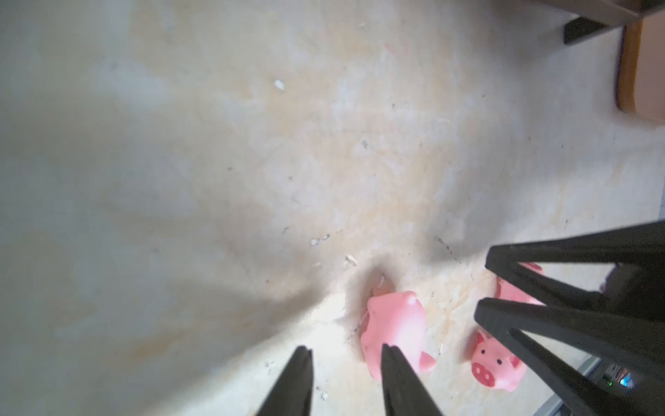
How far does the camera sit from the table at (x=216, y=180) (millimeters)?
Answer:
87 mm.
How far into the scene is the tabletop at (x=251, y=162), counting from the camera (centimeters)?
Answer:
9.2 cm.
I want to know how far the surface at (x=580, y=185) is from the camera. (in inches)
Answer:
9.5 in.
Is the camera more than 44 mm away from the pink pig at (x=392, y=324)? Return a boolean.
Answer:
True
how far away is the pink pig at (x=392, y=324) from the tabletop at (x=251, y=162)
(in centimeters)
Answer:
9.2 cm.
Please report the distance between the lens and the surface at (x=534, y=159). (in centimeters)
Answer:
19.3 cm.
